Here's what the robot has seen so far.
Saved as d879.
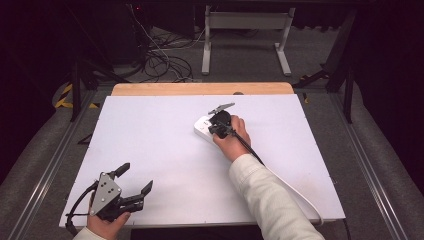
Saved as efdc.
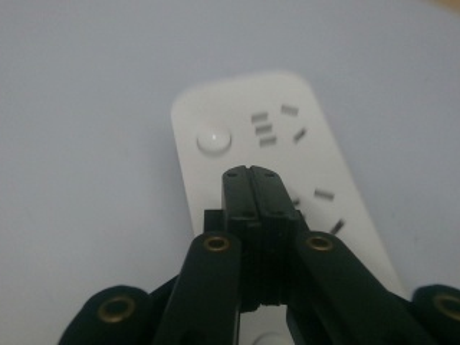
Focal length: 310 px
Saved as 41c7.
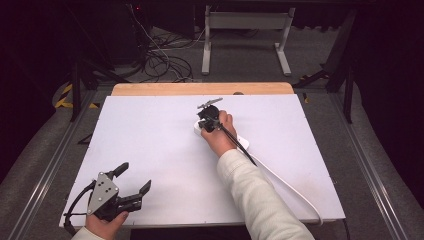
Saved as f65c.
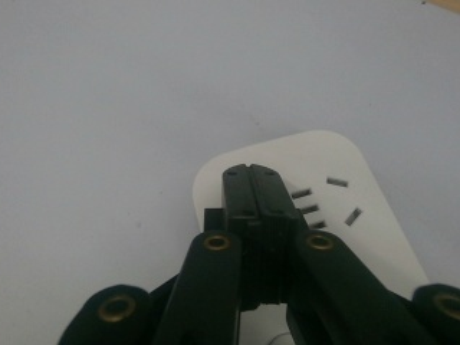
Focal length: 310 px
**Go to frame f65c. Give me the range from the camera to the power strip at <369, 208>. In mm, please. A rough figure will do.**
about 111 mm

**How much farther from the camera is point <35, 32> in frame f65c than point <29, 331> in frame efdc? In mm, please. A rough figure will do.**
65 mm

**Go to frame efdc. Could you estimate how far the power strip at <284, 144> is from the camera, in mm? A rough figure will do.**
about 133 mm

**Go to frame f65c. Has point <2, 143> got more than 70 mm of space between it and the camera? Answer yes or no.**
yes

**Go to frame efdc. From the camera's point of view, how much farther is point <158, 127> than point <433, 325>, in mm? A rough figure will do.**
about 121 mm

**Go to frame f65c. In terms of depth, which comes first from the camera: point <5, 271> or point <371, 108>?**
point <5, 271>

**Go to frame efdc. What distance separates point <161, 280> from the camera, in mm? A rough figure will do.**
about 138 mm

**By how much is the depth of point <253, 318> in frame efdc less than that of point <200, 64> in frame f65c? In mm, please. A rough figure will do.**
92 mm

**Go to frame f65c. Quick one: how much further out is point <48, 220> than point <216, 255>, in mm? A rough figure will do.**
about 77 mm

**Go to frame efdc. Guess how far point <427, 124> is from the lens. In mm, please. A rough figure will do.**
about 179 mm

